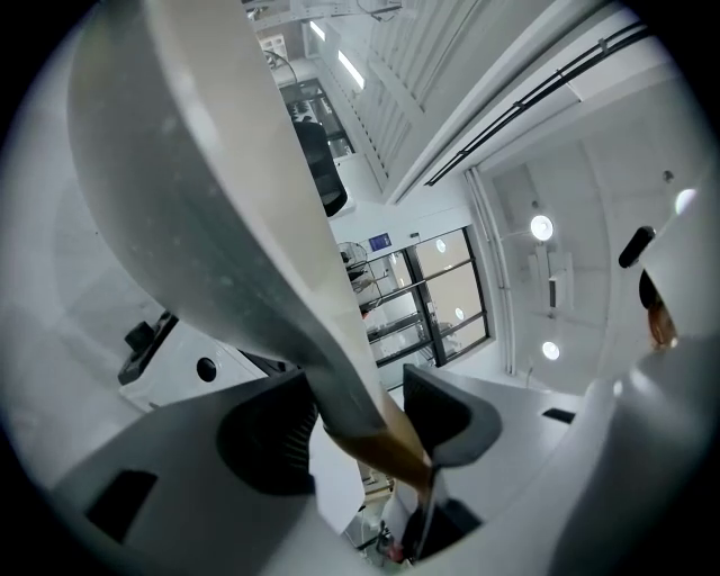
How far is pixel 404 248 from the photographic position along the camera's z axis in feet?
12.568

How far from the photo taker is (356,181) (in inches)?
130.62

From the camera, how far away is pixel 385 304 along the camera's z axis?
4056mm

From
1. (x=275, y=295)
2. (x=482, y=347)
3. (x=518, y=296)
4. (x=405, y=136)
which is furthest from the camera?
(x=482, y=347)

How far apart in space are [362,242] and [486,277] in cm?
345.9

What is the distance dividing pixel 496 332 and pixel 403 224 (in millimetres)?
4187

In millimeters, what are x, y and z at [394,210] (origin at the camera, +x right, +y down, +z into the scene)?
(718, -1676, 3514)

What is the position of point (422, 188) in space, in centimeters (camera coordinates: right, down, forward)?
(142.9, -232.4, 354.7)

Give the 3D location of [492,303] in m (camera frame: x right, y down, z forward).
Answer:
(3.655, 0.453, 4.073)

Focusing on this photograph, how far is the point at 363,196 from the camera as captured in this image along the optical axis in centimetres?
338.0

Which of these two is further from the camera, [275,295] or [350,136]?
[350,136]

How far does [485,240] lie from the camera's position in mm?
3840

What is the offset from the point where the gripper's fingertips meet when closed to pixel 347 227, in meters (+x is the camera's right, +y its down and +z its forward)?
(-0.308, -1.280, 3.283)

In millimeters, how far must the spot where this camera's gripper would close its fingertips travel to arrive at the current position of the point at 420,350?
4777

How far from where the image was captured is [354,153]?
3.240 metres

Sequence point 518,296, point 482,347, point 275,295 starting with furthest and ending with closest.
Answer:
1. point 482,347
2. point 518,296
3. point 275,295

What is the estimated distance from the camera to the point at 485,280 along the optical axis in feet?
13.360

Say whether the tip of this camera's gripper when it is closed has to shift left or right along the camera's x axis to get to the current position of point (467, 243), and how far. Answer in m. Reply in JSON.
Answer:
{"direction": "right", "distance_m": 2.928}

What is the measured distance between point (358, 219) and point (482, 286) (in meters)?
3.883

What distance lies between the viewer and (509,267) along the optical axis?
3.700m

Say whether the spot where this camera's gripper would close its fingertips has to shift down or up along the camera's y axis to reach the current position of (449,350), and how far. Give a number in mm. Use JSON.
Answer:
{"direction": "down", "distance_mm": 1791}

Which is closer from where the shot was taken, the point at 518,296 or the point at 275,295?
the point at 275,295

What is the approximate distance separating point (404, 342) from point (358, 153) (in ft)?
15.440

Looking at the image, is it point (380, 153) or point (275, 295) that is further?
point (380, 153)

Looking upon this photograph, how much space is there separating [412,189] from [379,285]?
2149 millimetres

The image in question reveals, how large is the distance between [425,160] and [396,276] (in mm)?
2555

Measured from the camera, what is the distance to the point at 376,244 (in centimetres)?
352.7
